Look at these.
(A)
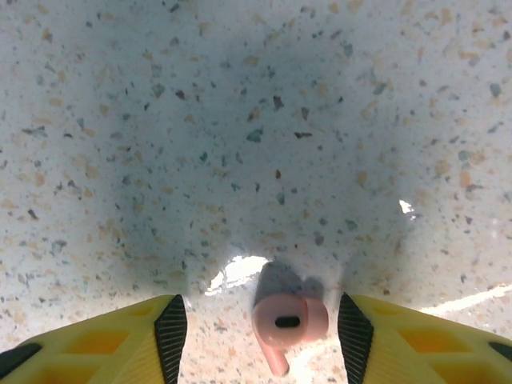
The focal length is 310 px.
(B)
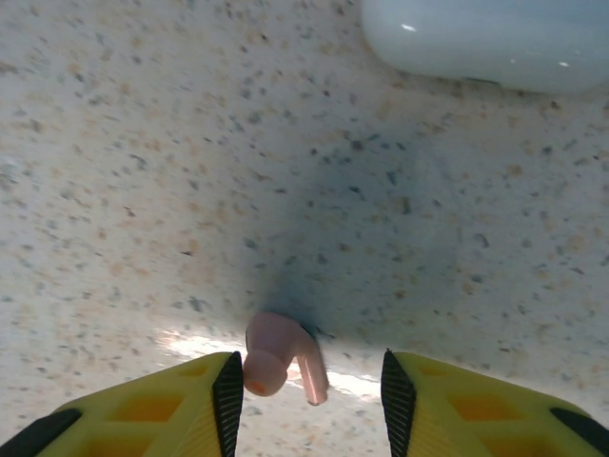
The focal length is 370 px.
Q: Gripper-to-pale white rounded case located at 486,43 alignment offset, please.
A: Right: 3 cm, up: 7 cm.
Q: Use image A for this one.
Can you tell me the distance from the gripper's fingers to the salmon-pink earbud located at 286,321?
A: 1 cm.
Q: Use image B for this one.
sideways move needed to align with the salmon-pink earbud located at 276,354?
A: Left: 1 cm.
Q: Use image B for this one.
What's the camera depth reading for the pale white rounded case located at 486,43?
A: 7 cm.
